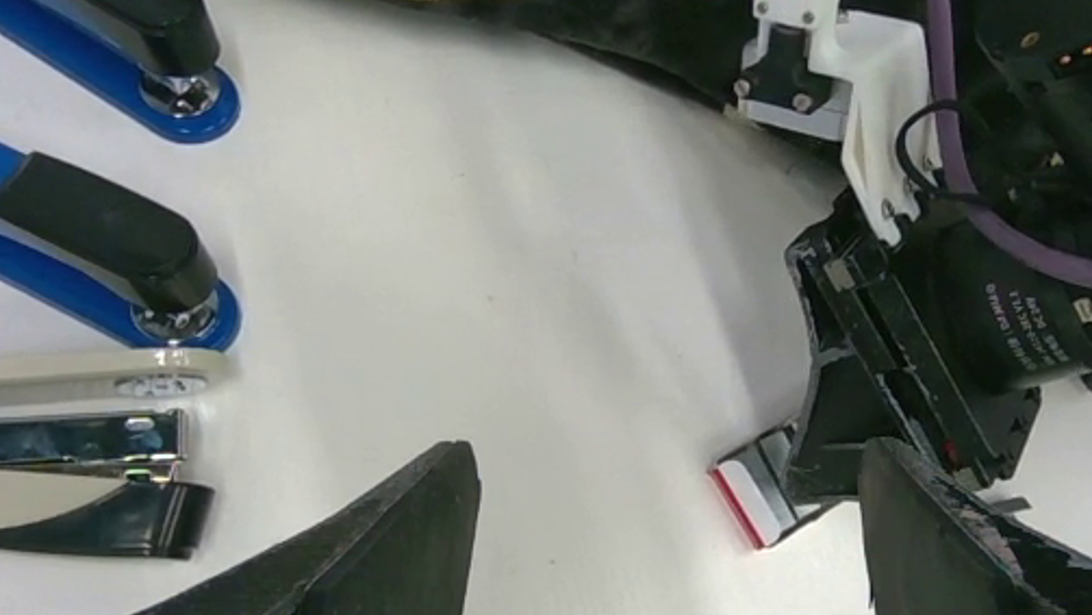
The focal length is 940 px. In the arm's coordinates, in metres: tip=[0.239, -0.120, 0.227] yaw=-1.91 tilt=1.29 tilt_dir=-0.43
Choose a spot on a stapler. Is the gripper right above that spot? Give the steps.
Stapler: pixel (111, 18)
Spot straight below the gripper: (489, 609)
Gap right in the picture ≈ -0.151 m
Gap up in the picture ≈ 0.187 m
Picture right, in the arm's axes = (cos(yaw), sin(yaw)) = (cos(-1.91), sin(-1.91)) = (-0.333, -0.943)
Picture up, in the arm's axes = (-sin(yaw), cos(yaw)) = (0.943, -0.333)
Move = gap right * picture right + gap up * picture up = -0.151 * (-0.333, -0.943) + 0.187 * (0.943, -0.333) = (0.227, 0.080) m
New position = tip + move = (0.239, -0.120) + (0.227, 0.080) = (0.466, -0.040) m
Length of the move = sqrt(0.227^2 + 0.080^2) = 0.241 m
Lined up (within 0.02 m)? 0.241 >= 0.02, so no
